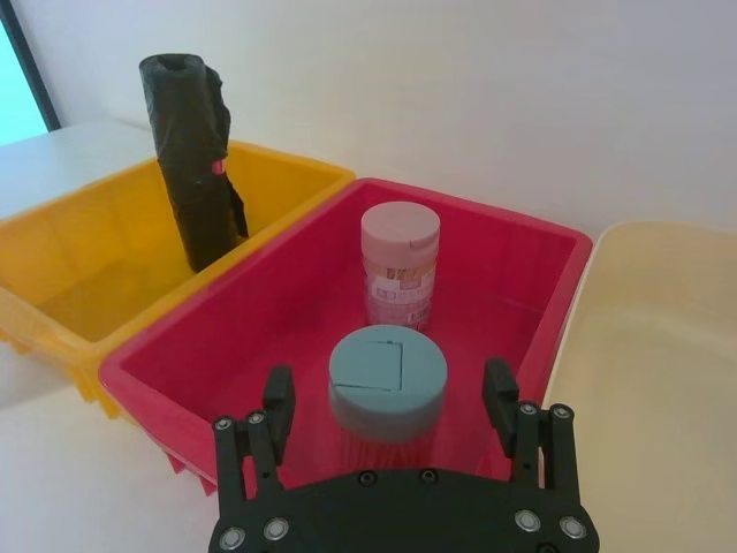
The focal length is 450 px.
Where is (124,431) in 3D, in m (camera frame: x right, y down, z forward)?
(-0.140, 0.088, 0.255)

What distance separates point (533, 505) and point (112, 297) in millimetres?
338

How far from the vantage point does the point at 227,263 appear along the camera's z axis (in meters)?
0.267

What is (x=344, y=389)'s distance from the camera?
17.9 centimetres

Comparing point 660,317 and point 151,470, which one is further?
point 660,317

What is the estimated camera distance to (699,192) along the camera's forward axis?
329 mm

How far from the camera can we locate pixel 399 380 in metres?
0.182

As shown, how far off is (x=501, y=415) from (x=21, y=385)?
0.952ft

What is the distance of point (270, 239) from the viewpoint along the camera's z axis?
289mm

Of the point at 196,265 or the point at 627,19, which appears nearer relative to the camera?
the point at 627,19

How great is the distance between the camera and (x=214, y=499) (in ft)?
0.745

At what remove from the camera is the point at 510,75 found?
0.352 meters

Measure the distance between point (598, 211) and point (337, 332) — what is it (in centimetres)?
23.7

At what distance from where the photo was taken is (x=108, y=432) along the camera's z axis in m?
0.255

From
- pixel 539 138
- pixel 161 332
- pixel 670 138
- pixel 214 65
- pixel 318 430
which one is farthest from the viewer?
pixel 214 65

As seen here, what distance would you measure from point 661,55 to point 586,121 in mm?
60

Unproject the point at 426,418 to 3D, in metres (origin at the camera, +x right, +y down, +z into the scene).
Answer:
(0.022, 0.056, 0.179)

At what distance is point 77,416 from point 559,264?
1.026 feet

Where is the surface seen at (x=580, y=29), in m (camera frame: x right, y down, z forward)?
(0.146, -0.172, 0.312)

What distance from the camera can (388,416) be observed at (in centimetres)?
17.2

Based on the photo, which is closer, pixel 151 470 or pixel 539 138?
pixel 151 470

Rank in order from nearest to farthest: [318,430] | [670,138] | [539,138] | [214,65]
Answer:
[318,430]
[670,138]
[539,138]
[214,65]

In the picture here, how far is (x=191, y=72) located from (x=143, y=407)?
205 mm
